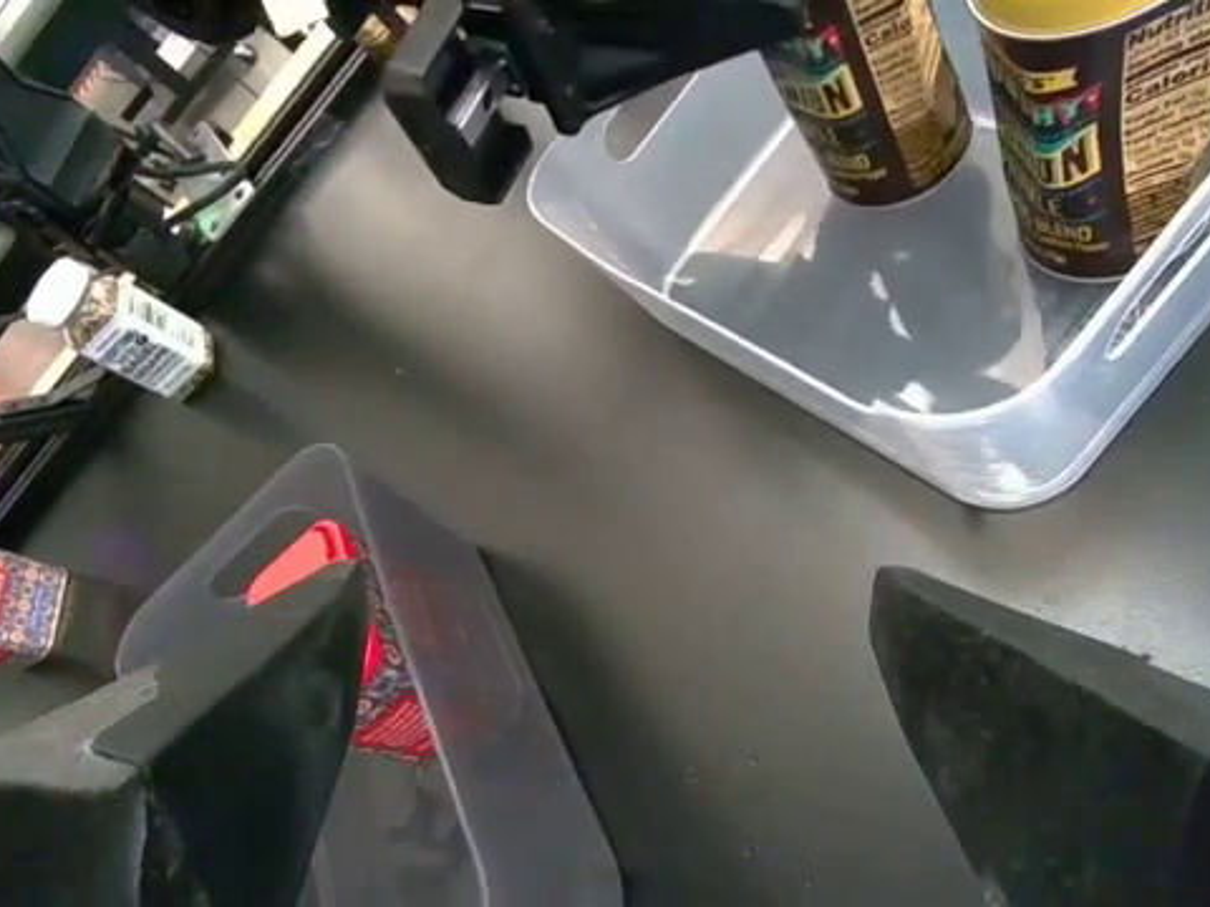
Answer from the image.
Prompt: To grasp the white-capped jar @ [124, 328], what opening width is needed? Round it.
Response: 2 inches

